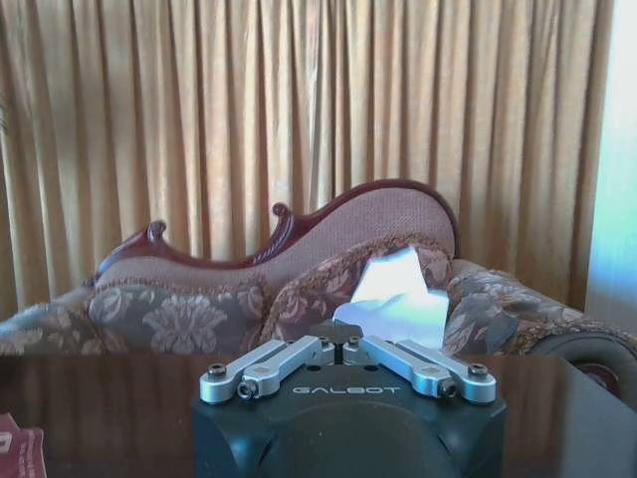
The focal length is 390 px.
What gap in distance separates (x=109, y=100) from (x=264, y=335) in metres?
1.66

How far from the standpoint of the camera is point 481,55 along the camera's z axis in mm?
2212

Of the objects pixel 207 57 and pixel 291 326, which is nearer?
pixel 291 326

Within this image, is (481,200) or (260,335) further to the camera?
(481,200)

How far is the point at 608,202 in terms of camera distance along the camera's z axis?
182.5cm

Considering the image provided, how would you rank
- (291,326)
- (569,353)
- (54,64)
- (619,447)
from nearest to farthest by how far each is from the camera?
(619,447) < (569,353) < (291,326) < (54,64)

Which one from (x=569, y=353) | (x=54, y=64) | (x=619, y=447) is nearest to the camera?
(x=619, y=447)

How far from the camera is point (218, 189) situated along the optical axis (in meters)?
2.26

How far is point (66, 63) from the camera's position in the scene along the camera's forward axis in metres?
2.15

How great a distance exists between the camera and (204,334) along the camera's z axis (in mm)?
1504

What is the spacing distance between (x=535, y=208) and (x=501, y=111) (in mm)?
623

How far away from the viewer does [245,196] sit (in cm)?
228.5

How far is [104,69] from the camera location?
2.17 m

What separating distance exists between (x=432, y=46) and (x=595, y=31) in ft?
2.98

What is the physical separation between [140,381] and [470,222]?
86.22 inches

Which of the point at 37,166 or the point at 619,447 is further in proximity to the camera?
the point at 37,166

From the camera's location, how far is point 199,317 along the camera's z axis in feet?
4.99

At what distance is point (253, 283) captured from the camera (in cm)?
160.2

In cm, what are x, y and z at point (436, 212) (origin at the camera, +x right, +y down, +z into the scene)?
(54.2, -12.7, 173.4)

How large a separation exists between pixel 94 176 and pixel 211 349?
1424 mm

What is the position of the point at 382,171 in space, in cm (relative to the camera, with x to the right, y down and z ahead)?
(40.4, -41.1, 231.5)

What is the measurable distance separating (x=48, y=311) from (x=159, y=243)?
0.51 m

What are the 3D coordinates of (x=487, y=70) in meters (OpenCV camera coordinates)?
(0.991, -0.982, 2.223)
